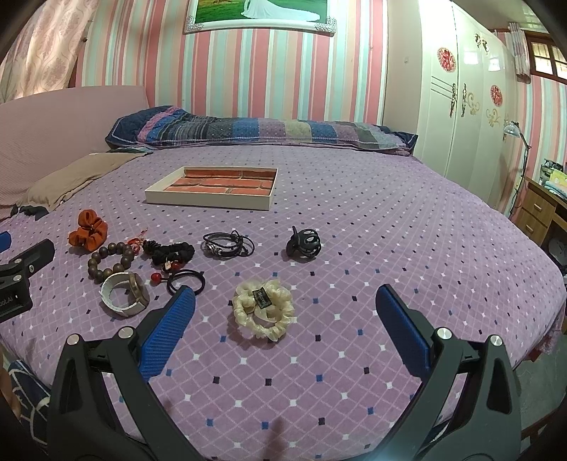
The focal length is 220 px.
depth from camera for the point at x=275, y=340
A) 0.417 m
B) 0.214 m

B) 0.214 m

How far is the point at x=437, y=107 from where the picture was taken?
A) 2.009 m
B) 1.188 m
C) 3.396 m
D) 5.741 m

B) 1.188 m

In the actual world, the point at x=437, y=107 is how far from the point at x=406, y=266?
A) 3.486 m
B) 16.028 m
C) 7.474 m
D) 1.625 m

D) 1.625 m

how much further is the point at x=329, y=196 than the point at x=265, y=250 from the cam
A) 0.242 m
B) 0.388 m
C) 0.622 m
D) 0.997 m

A) 0.242 m

